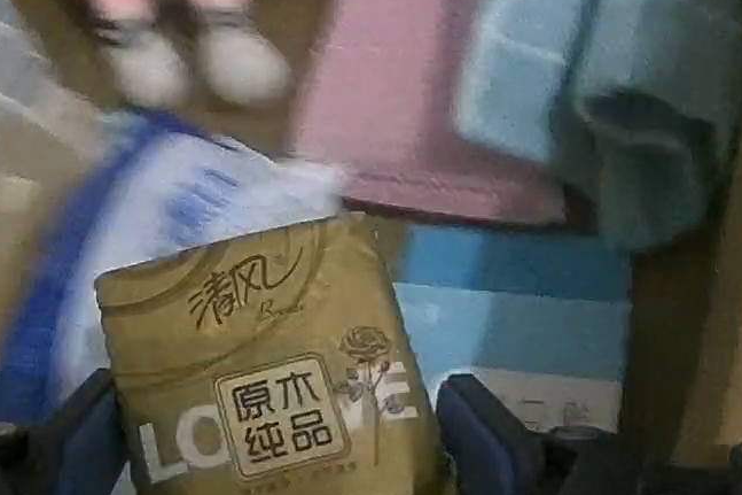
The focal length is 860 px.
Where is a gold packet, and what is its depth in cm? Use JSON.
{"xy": [297, 492], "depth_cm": 11.0}
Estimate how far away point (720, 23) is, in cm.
20.7
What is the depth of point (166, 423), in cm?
11.5
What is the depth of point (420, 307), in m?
0.250
